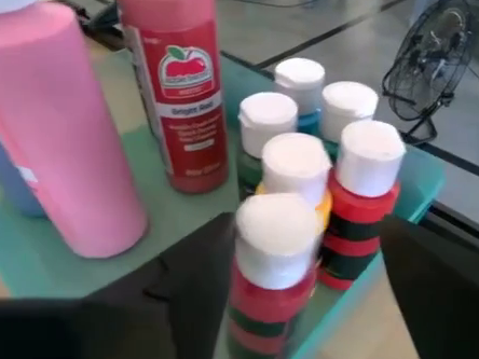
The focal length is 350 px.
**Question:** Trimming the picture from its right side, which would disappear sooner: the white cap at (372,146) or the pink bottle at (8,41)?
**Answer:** The white cap

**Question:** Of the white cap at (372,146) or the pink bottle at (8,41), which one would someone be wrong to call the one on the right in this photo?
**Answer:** The pink bottle

